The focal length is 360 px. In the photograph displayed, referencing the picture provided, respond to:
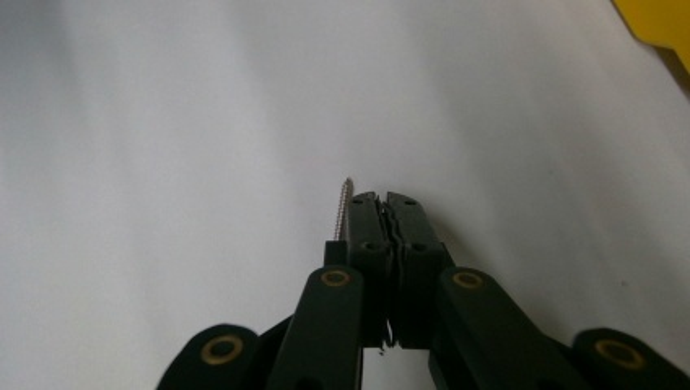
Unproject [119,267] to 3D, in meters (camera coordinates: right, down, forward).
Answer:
(-0.082, 0.027, 0.129)

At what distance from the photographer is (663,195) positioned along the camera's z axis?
10.3 centimetres

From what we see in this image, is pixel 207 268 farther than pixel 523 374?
Yes

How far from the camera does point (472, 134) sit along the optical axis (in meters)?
0.116

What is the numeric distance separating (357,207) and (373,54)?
6.5 centimetres

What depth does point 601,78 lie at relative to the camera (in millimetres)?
112

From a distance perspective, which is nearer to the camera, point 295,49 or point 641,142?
point 641,142

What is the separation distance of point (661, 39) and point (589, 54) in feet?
0.056

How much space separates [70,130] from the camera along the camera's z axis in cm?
14.4

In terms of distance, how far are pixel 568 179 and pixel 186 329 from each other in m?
0.134

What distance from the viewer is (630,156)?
0.107 m

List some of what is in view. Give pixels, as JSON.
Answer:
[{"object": "small screw", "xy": [342, 208]}]

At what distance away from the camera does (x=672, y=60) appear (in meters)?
0.110

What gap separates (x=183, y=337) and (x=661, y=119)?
16.9 centimetres

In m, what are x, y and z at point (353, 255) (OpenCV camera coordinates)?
(0.002, 0.013, 0.074)

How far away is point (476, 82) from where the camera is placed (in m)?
0.119

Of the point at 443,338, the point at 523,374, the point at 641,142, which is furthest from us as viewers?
the point at 641,142

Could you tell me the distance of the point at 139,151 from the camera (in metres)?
0.137
